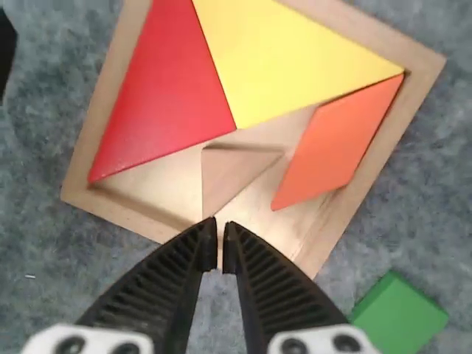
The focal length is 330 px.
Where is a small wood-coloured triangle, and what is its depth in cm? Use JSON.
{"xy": [232, 166], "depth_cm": 14.4}
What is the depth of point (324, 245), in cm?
15.1
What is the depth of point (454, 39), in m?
0.13
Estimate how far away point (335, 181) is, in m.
0.14
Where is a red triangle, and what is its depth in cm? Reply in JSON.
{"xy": [166, 96], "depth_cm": 13.3}
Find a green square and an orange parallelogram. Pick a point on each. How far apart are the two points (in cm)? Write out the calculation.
Green square: pixel (398, 313), depth ≈ 15.7 cm
Orange parallelogram: pixel (335, 144), depth ≈ 13.7 cm
Difference across the image ≈ 8.5 cm
Depth difference = 15.7 - 13.7 = 2.0 cm
Straight-line distance = sqrt(difference across the image^2 + depth difference^2) = sqrt(8.5^2 + 2.0^2) = 8.7 cm
